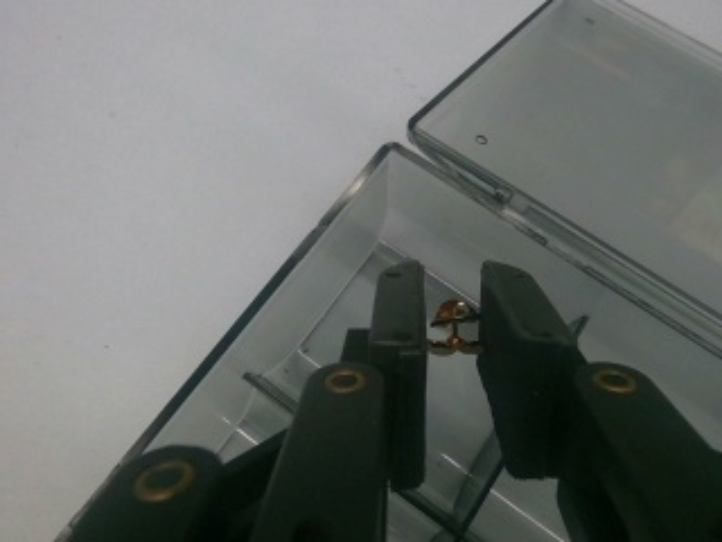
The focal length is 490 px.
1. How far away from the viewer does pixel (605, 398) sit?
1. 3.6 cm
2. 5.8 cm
2
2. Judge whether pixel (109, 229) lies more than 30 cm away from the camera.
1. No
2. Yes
1
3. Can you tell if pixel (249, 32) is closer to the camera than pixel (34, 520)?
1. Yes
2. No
2
